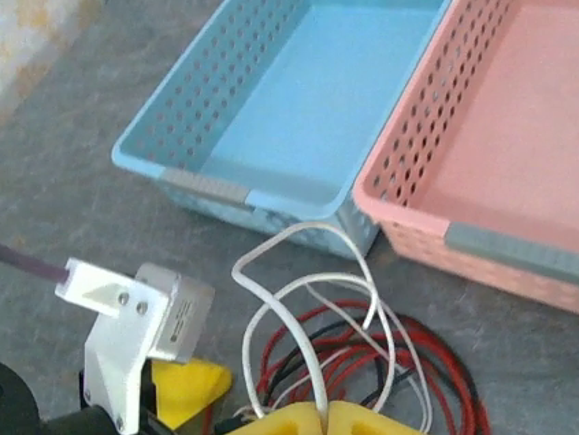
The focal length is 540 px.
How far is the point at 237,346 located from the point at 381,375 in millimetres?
110

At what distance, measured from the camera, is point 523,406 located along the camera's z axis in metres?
0.29

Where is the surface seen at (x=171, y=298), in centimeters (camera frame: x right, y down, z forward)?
(-5.5, 3.8, 25.6)

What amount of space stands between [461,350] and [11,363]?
14.49 inches

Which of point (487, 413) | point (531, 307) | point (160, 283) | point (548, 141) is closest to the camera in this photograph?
point (160, 283)

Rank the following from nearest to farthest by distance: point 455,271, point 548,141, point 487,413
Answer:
point 487,413 → point 455,271 → point 548,141

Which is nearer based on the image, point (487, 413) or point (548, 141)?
point (487, 413)

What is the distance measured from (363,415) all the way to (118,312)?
0.21m

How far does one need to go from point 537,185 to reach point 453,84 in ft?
0.33

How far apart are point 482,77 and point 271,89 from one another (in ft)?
0.65

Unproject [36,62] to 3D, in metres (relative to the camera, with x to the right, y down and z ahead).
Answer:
(-0.359, -0.220, 0.788)

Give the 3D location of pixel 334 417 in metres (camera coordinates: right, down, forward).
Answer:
(0.007, 0.031, 0.082)

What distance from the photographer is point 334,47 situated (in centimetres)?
52.5

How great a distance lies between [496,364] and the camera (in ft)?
1.02

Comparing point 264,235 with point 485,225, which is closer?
point 485,225

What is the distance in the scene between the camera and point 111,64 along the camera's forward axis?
0.67 metres

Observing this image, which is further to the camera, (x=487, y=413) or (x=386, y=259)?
(x=386, y=259)

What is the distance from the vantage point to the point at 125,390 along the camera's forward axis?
0.25 meters

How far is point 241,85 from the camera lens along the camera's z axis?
518mm

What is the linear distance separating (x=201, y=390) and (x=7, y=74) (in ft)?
1.99

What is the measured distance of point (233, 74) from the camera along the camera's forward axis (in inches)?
19.99

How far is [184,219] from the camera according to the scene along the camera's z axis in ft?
1.56

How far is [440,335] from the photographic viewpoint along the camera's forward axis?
32.4cm
